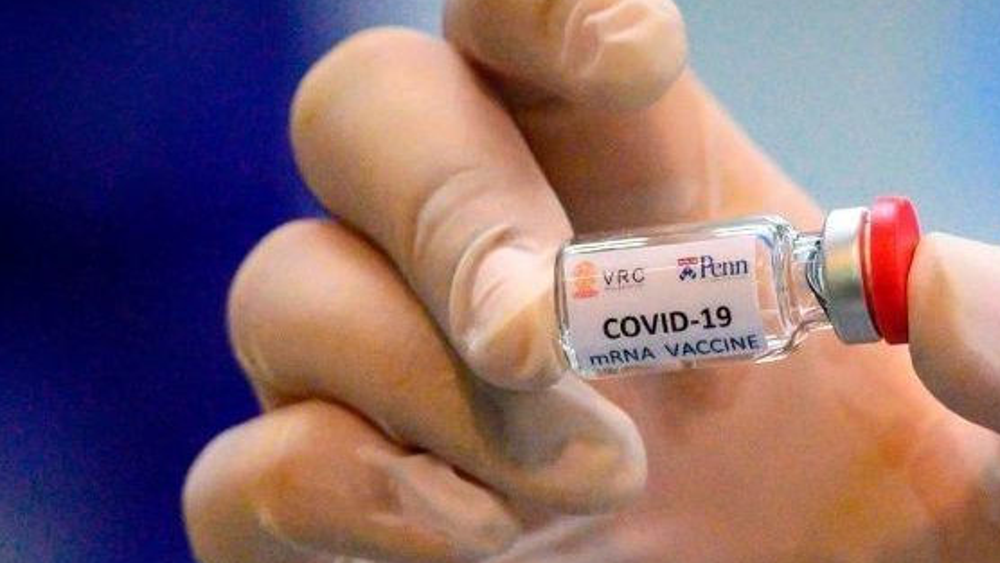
Q1. From this vantage point, how far off is the glass vial seen at (732, 290)?
[A] 29 cm [B] 21 cm
A1. [B]

Q2. Please determine how far apart the vial label seen at (662, 304) and the red vial cap seen at (891, 263) are. No need to be exact.
A2. 2 cm

Q3. Give me the longest visible dimension of the glass vial seen at (732, 290).
[A] 4 cm [B] 2 cm
A3. [A]

Q4. Looking at this photo, what's the depth of the red vial cap seen at (891, 263)?
[A] 20 cm [B] 10 cm
A4. [A]

